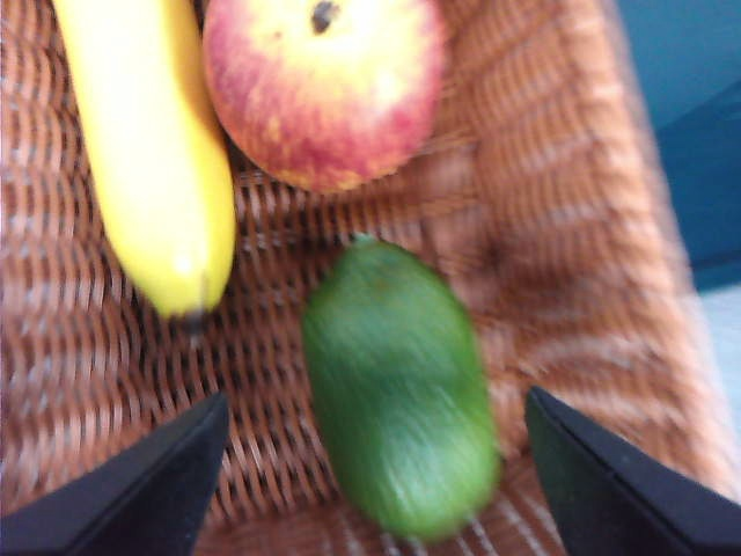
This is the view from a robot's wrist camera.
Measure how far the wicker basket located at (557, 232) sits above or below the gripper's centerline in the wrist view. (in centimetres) 2.6 up
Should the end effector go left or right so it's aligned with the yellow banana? left
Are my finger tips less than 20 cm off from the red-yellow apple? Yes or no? Yes
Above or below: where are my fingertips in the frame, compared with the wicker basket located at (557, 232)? Below
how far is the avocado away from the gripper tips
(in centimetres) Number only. 1.3
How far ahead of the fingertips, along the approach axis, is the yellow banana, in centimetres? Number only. 5.0
